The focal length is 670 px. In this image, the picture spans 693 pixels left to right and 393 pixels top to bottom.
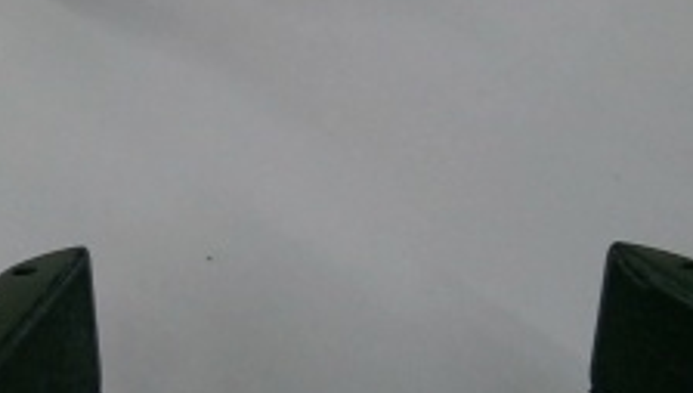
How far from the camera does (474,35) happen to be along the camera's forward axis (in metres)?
0.217

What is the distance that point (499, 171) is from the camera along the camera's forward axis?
18.1cm

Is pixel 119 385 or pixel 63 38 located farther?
pixel 63 38

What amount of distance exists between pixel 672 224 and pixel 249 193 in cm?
11.0

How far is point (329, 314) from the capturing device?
145 millimetres

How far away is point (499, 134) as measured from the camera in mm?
190

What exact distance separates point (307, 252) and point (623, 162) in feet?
0.313

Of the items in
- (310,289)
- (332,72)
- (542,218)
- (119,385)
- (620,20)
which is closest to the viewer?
(119,385)

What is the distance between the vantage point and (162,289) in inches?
5.53

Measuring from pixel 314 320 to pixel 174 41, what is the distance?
0.309ft

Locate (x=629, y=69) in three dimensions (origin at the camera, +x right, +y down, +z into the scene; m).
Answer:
(0.088, -0.039, 0.220)

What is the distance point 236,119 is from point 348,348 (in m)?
0.069

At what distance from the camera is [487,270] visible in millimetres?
160

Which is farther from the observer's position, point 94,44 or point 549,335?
point 94,44

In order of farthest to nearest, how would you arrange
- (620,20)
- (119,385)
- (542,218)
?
(620,20)
(542,218)
(119,385)

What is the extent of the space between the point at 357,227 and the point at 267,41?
0.225ft

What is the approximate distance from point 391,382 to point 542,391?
0.033 metres

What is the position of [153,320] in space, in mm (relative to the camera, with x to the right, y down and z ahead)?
(-40, 26, 136)

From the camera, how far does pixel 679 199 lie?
0.187 m

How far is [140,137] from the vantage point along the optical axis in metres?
0.166

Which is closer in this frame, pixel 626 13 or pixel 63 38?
pixel 63 38

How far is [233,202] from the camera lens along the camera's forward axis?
0.158m

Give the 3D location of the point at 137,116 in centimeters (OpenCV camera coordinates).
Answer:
(-5.4, -2.1, 17.0)
